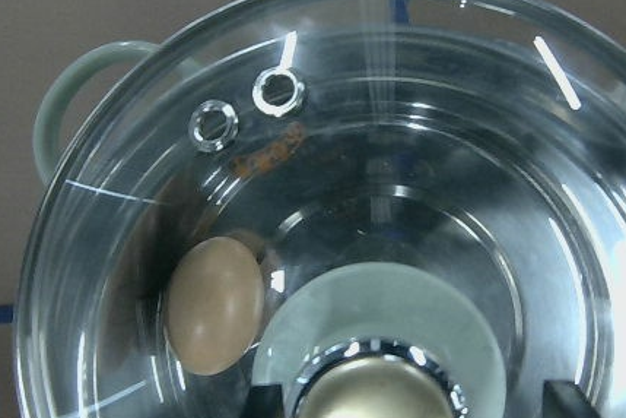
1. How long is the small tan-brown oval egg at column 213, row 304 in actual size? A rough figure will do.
about 2 inches
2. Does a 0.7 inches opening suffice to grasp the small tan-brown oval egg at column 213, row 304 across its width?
nope
